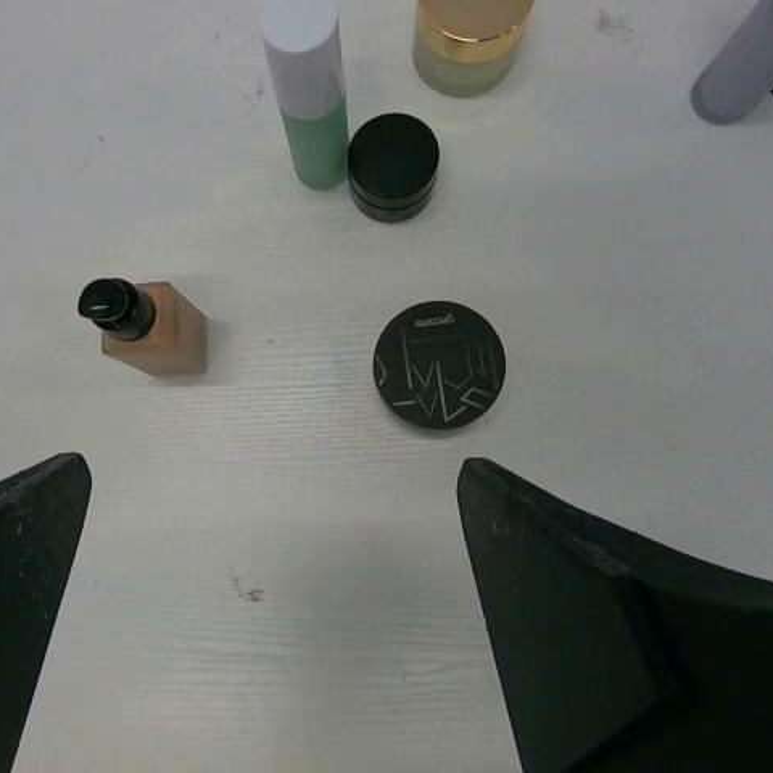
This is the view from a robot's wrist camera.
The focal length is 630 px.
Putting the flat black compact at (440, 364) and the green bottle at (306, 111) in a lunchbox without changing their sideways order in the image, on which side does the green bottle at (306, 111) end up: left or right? left
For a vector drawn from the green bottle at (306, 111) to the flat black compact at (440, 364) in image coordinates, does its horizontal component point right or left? right
